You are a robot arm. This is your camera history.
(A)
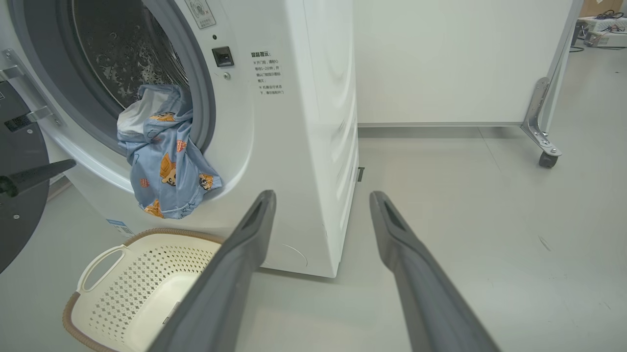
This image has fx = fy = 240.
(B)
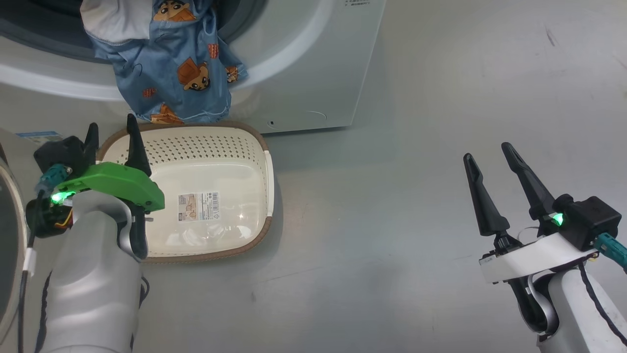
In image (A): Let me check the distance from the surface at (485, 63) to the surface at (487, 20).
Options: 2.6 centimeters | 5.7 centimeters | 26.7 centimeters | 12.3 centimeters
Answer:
12.3 centimeters
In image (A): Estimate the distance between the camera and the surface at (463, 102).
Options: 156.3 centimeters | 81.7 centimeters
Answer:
81.7 centimeters
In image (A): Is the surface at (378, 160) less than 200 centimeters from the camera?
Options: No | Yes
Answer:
Yes
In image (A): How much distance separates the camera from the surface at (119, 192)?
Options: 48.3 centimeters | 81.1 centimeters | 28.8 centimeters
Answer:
48.3 centimeters
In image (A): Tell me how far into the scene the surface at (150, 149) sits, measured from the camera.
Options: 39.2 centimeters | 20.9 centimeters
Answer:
39.2 centimeters
